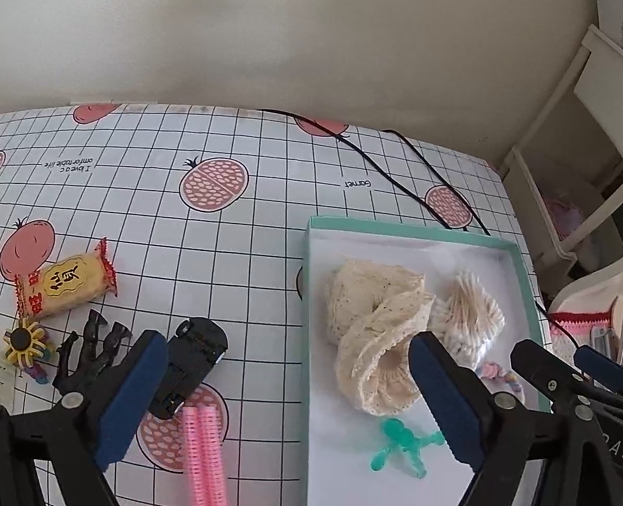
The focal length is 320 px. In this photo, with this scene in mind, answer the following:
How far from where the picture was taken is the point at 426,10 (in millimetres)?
298

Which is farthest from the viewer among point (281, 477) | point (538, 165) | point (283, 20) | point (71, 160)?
point (538, 165)

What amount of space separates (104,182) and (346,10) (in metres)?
0.343

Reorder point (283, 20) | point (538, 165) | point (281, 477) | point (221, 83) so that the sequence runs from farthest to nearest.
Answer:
point (538, 165)
point (221, 83)
point (283, 20)
point (281, 477)

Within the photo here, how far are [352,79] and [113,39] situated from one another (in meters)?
0.344

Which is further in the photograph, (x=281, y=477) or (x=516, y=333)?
(x=516, y=333)

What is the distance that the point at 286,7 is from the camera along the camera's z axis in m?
0.303

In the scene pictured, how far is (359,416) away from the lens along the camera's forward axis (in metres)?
0.211

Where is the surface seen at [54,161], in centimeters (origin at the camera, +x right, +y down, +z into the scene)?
(-28.5, -10.3, 26.2)

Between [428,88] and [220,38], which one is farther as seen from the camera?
[428,88]

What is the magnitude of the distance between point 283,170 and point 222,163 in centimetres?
6.2

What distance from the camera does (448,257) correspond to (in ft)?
0.970

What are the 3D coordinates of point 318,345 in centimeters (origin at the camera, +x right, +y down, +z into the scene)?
(0.6, 6.9, 23.2)

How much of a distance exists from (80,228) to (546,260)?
0.572m

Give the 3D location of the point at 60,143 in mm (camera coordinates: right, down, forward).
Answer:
(-295, -130, 275)

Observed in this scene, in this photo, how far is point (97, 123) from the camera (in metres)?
0.299

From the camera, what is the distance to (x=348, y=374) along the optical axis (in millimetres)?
200

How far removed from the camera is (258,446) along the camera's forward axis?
190mm

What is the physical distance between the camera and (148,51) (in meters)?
0.331

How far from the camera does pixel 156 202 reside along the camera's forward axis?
26.6 cm

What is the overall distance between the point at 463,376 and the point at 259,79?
433 millimetres

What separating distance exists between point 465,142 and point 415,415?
0.448m

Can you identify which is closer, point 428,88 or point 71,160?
point 71,160
